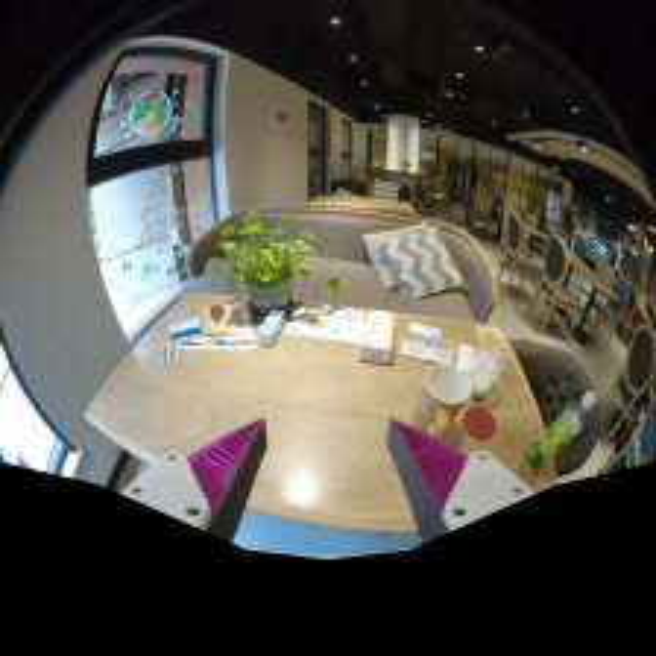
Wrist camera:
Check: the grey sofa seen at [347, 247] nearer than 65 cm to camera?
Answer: nope
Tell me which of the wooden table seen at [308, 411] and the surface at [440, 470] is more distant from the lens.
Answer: the wooden table seen at [308, 411]
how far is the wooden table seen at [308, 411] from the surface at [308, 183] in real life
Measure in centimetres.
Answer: approximately 400.6 cm
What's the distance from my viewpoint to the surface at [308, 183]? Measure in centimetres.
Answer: approximately 363.5 cm
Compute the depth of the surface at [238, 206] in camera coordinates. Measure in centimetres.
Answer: approximately 189.7 cm
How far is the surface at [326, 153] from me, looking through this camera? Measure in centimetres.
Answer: approximately 383.7 cm
